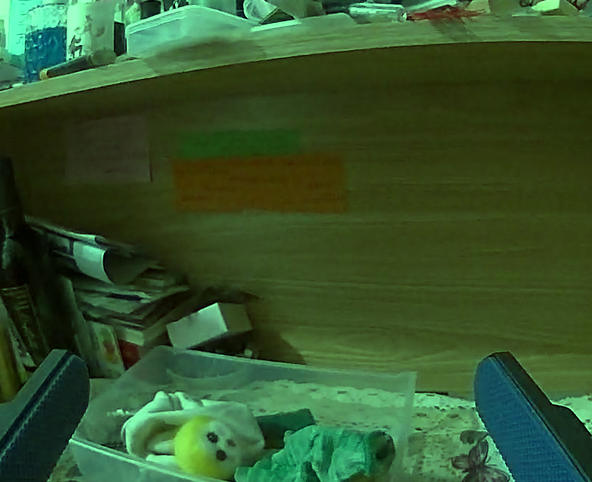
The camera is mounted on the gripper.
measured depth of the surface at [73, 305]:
18.1 inches
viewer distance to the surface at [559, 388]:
18.0 inches
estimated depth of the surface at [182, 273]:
22.4 inches
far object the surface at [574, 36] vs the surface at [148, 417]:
the surface at [148, 417]
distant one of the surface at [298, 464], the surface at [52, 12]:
the surface at [52, 12]
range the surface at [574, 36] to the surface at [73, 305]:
20.0 inches
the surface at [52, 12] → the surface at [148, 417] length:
14.4 inches
